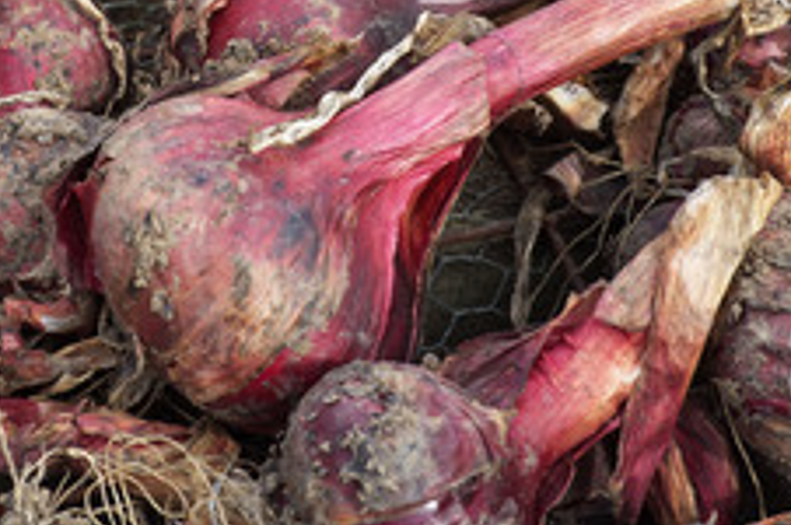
Prompt: Would the muddy onion at x=271, y=236 go between two walls 5.2 cm apart? Answer yes or no.
Response: no

Prompt: Quick one: depth of the muddy onion at x=271, y=236 (cm)? Reply in plain English.
Response: The distance between the camera and the muddy onion at x=271, y=236 comes out to 59.1 cm.

Prompt: How far is the muddy onion at x=271, y=236 located from the onion with split skin at x=509, y=439 (cm)? Reply in plain English.
Response: The estimated distance from the onion with split skin at x=509, y=439 to the muddy onion at x=271, y=236 is 7.8 cm.

